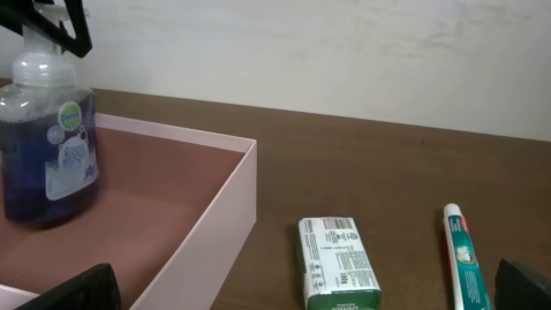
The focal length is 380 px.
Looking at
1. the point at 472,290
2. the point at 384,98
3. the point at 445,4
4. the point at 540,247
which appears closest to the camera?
the point at 472,290

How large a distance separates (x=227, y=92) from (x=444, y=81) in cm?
35.5

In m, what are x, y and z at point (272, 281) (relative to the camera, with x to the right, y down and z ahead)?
(-0.002, 0.106, 0.316)

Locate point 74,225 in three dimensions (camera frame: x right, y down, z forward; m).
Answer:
(-0.193, 0.067, 0.371)

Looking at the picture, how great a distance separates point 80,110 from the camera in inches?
12.11

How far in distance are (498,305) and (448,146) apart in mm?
499

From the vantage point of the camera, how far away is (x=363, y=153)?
1.694 feet

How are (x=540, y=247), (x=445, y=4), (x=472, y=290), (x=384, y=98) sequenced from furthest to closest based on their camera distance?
1. (x=384, y=98)
2. (x=445, y=4)
3. (x=540, y=247)
4. (x=472, y=290)

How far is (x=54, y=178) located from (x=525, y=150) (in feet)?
1.977

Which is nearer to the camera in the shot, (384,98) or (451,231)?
(451,231)

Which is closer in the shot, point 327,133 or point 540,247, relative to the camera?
point 540,247

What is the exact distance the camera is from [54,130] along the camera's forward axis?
0.294 metres

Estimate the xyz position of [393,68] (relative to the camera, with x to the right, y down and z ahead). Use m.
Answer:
(0.185, -0.135, 0.571)

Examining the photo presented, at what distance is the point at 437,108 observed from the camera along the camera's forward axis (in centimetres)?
58.9

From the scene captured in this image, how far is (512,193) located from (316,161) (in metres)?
0.245

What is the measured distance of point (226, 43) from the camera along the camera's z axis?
60.7 cm

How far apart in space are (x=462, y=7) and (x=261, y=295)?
1.552 ft

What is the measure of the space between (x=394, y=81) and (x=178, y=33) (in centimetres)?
35.8

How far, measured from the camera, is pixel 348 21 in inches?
21.70

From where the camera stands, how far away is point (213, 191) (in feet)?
1.259

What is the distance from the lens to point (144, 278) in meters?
0.316

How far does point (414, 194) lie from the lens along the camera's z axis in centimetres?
43.4
